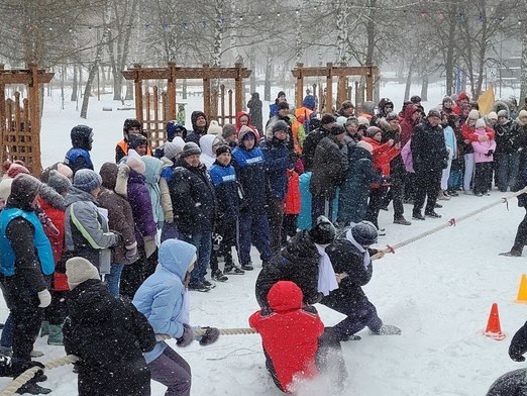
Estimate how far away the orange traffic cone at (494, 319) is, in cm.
712.9
